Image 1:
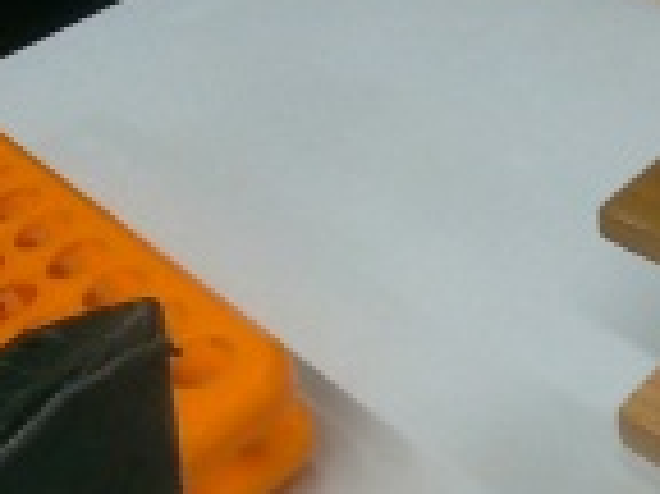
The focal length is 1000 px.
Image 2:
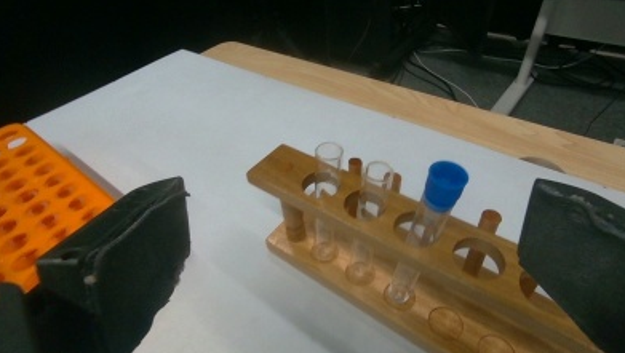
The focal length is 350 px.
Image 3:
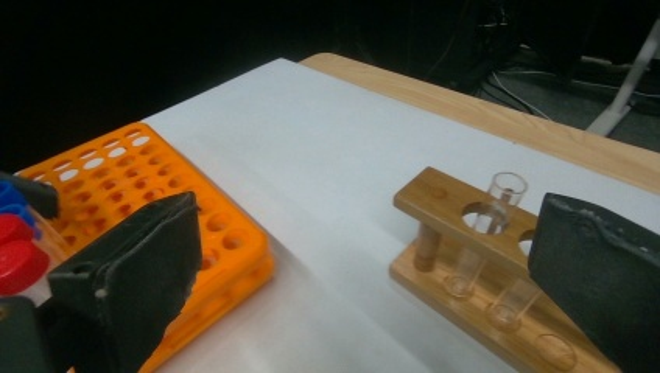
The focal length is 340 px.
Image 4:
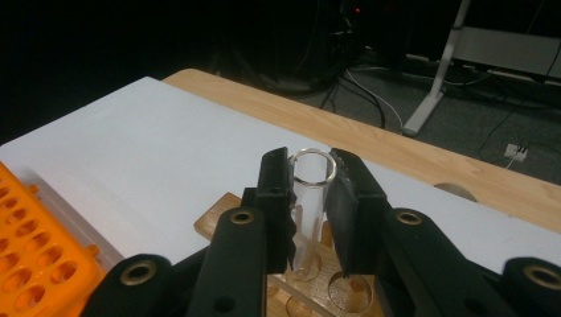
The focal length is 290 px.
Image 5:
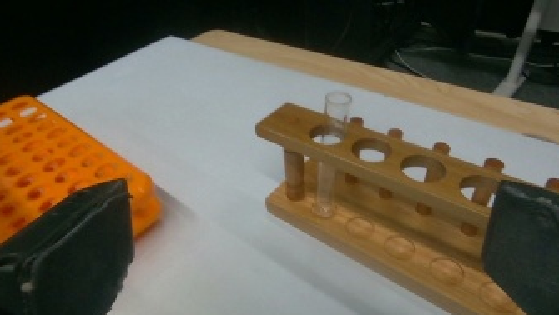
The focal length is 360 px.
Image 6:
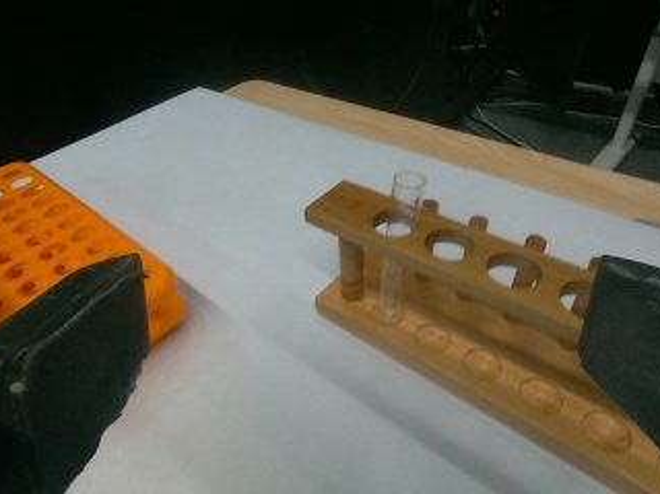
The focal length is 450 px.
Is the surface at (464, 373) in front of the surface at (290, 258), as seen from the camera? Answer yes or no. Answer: Yes.
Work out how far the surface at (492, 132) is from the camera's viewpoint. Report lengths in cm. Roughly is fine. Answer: It's about 176 cm away.
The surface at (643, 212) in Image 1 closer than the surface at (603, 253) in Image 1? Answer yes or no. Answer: Yes.
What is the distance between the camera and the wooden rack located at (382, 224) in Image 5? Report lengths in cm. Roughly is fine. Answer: 26 cm, roughly.
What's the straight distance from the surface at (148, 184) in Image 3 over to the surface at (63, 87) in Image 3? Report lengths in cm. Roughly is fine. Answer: Approximately 79 cm.
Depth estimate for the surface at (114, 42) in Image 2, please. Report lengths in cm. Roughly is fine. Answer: Somewhere near 109 cm.
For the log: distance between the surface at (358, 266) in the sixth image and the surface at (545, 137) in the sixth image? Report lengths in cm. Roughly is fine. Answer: Around 171 cm, point to point.
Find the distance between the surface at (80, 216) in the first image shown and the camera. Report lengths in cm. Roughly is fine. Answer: Approximately 33 cm.
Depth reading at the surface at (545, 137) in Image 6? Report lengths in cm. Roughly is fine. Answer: Somewhere near 171 cm.
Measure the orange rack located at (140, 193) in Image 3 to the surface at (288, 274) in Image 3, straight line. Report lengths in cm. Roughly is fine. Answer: Roughly 14 cm.
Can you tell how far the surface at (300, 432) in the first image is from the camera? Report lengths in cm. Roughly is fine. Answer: I'd estimate 27 cm.
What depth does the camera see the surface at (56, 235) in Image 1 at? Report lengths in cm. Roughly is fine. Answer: The depth is 34 cm.
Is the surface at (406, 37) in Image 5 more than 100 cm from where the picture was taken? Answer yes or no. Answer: Yes.
